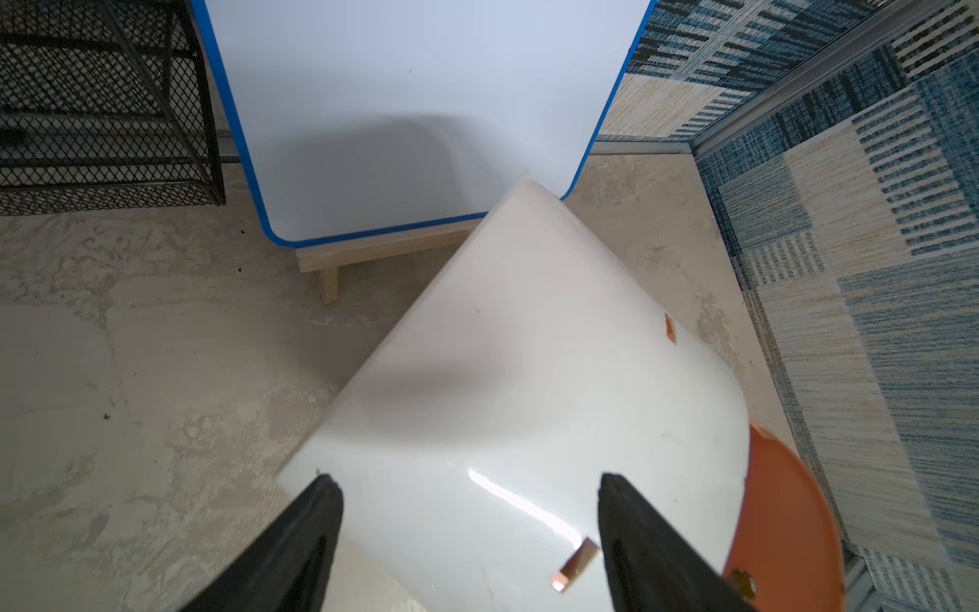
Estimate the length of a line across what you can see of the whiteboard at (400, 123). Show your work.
Real size ≈ 26.7 cm
Edges: (230, 123), (599, 123)
Size in pixels = 599 - 230 = 369 px
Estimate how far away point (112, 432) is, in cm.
26.1
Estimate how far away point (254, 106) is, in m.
0.192
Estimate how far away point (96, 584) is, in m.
0.241
